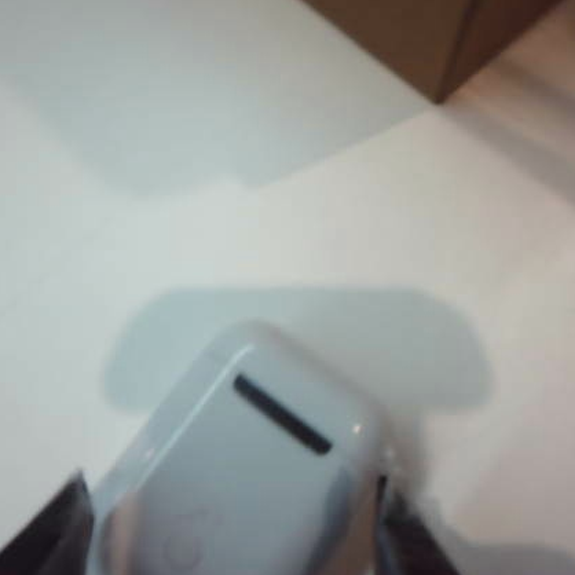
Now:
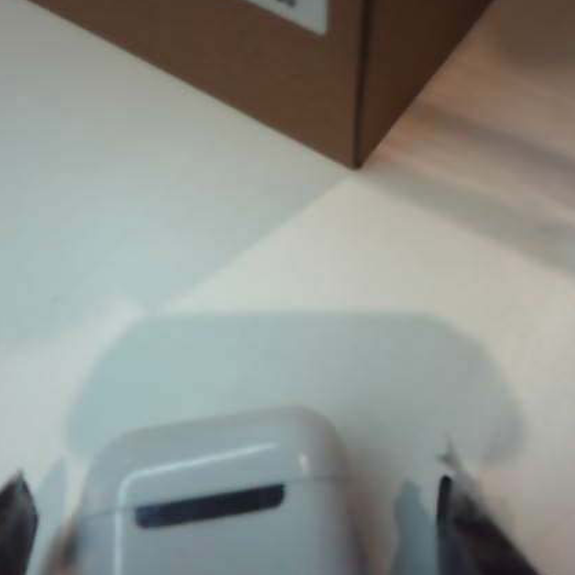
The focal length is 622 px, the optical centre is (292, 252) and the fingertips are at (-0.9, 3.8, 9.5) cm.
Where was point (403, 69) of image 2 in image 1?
[498, 25]
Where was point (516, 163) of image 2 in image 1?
[574, 124]
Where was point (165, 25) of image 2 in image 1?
out of view
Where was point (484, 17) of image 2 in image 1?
out of view
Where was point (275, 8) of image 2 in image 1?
out of view
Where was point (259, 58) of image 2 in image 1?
out of view
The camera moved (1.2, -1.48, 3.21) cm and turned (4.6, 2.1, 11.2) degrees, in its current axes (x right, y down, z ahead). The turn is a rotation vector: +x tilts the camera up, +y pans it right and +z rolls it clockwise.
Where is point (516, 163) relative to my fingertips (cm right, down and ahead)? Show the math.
In image 1: (574, 124)
Lens distortion: small
Corrected for the turn = (574, 124) rotated by (-4.6, -2.1, -11.2) degrees = (518, 128)
Disparity in y = 128 - 163 = -35 px
Pixels from centre = 128 - 252 = -124 px
Depth = (focal length * move down - pixels from centre * move ahead) / disparity = (622 * (-1.48) - (-124) * 3.21) / (-35) = (-920.56 - (-398.04)) / (-35) = -522.52 / (-35) = 14.9 cm
Right of the camera = (x - centre x) * depth / focal length = (516 - 292) * 14.9 / 622 = 5.4 cm
Down from the camera = (y - centre y) * depth / focal length = (163 - 252) * 14.9 / 622 = -2.1 cm
Offset = (right, down, depth) - fingertips = (5.4, -2.1, 14.9) - (-0.9, 3.8, 9.5) = (6.3, -5.9, 5.4) cm
If I closed now, would that point be between the fingertips? no
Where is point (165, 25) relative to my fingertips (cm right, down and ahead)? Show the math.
In image 1: out of view, so can't triangulate
Estimated depth: about 15.0 cm
Right of the camera = (x - centre x) * depth / focal length = (165 - 292) * 15.0 / 622 = -3.1 cm
Down from the camera = (y - centre y) * depth / focal length = (25 - 252) * 15.0 / 622 = -5.5 cm
Offset = (right, down, depth) - fingertips = (-3.1, -5.5, 15.0) - (-0.9, 3.8, 9.5) = (-2.2, -9.3, 5.5) cm
If I closed now, would that point be between the fingertips? no
